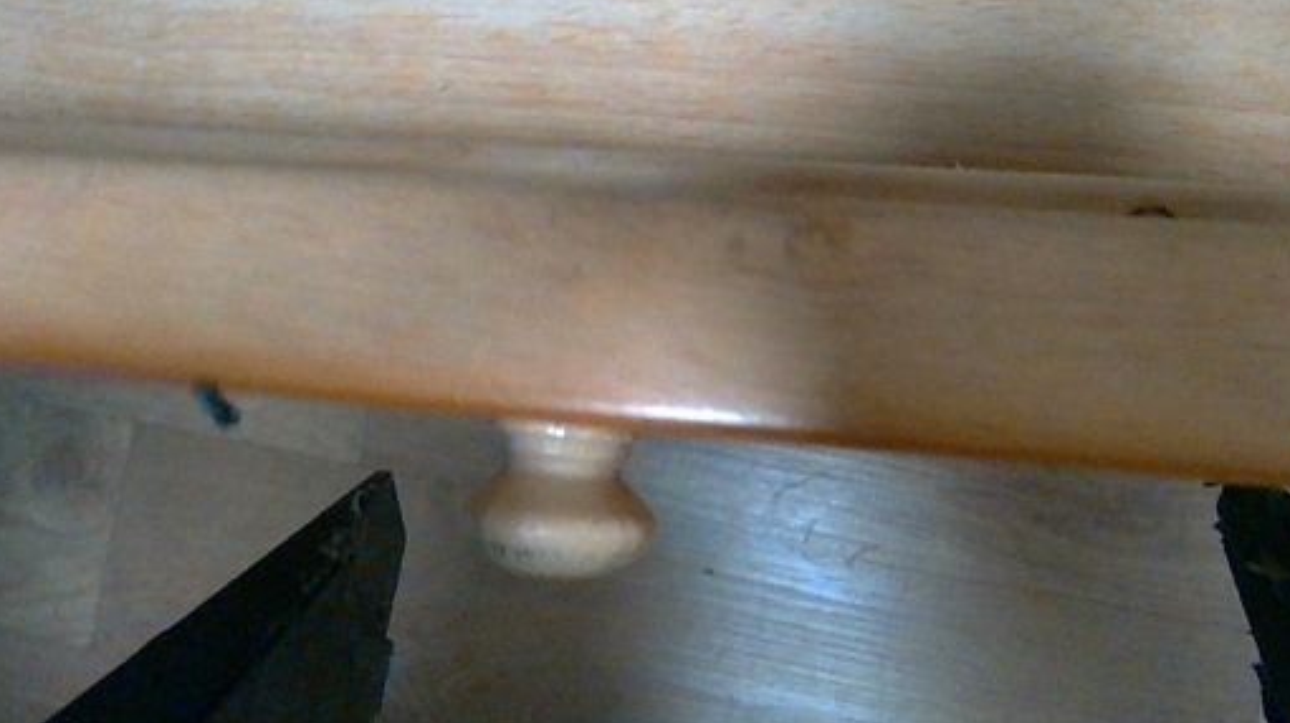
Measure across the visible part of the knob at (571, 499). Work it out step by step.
True size ≈ 1.9 cm
Opposite edges: (474, 499), (641, 499)
Apparent size = 641 - 474 = 167 px
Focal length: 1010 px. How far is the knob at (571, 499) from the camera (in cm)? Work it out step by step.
Depth = focal length * true size / apparent size = 1010 * 1.9 / 167 = 11.5 cm
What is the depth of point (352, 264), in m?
0.07
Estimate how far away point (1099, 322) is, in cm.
6.5
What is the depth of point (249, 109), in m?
0.17
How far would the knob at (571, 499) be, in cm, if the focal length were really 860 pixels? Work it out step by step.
Depth = focal length * true size / apparent size = 860 * 1.9 / 167 = 9.8 cm
